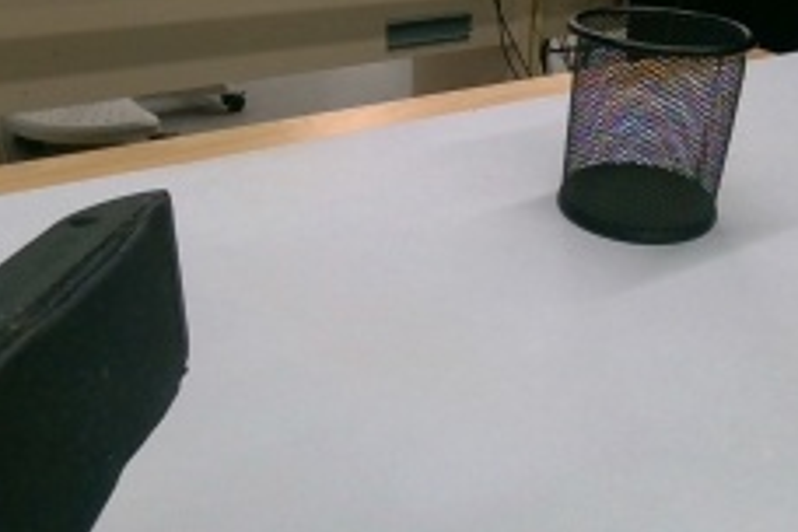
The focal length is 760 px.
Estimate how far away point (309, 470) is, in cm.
23.6
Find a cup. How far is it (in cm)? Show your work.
Pixel: (663, 57)
Opposite edges: (567, 119), (728, 131)
Span in pixels = sqrt((728 - 567)^2 + (131 - 119)^2) = 161 px
Actual span ≈ 7.6 cm
Depth = focal length * actual span / span in pixels = 760 * 7.6 / 161 = 35.9 cm
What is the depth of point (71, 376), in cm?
6.8
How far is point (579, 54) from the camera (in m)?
0.359
